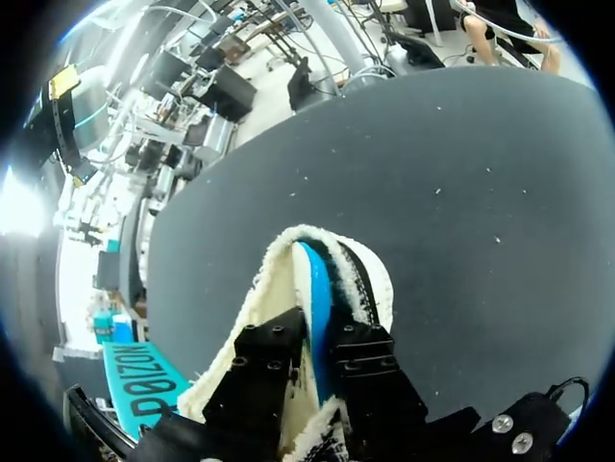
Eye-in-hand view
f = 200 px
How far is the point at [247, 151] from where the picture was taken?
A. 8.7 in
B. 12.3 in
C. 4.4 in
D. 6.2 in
A
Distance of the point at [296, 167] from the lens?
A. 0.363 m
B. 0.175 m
B
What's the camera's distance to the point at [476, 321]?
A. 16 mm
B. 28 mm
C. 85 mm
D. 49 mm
C
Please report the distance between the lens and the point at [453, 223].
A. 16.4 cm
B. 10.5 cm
B
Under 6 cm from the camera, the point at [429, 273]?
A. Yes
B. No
B
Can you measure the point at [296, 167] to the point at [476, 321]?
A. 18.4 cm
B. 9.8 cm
A
